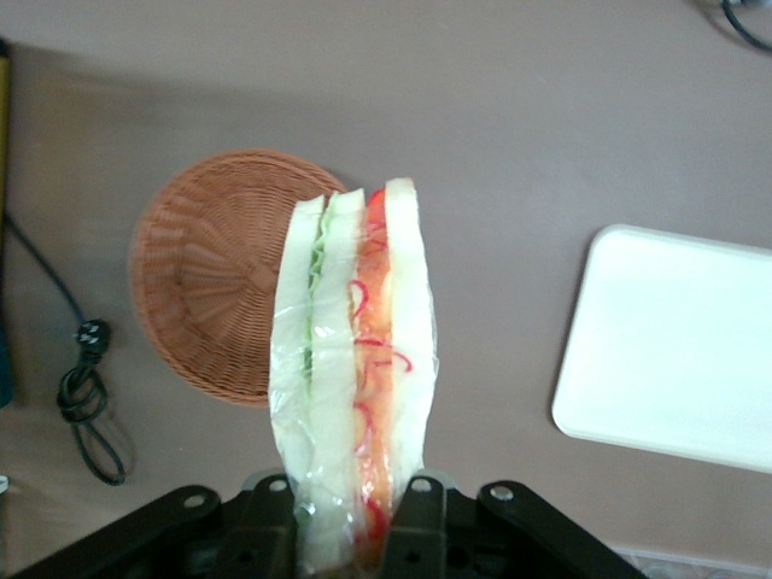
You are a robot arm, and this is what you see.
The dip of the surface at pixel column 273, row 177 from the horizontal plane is 53°.
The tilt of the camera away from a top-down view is 8°.
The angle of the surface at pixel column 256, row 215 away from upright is 87°.
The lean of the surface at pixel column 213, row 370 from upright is 39°.
